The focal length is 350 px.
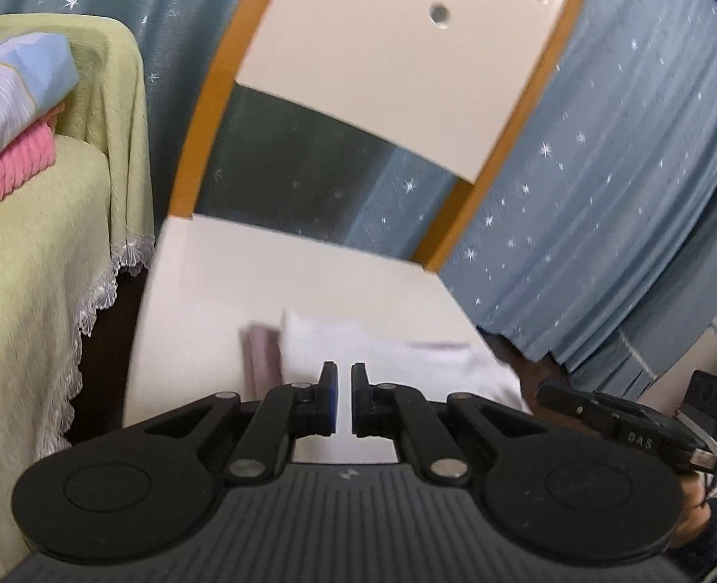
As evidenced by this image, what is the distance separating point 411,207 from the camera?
81.4 cm

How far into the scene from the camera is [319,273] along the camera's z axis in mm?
363

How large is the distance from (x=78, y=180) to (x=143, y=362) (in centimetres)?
29.5

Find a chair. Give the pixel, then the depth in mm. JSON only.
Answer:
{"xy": [245, 277], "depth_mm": 308}

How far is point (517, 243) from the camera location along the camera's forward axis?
879 millimetres

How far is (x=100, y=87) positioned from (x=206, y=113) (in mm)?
217

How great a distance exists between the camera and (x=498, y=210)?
0.810 m

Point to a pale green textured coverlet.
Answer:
(41,248)

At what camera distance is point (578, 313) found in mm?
1161

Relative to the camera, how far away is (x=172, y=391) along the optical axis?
192 mm

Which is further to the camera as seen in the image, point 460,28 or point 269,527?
point 460,28

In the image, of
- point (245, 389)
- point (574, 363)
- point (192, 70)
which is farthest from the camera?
point (574, 363)

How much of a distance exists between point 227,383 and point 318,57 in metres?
0.302

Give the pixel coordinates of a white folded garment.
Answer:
[393, 355]

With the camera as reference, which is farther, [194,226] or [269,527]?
[194,226]

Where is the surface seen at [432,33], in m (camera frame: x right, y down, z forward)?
(0.084, -0.282, 0.292)

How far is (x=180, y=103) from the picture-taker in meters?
0.496

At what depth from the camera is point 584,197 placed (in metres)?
0.830

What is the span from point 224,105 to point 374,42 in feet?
0.536

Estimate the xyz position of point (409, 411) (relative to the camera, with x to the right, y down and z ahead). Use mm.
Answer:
(13, 32, 86)
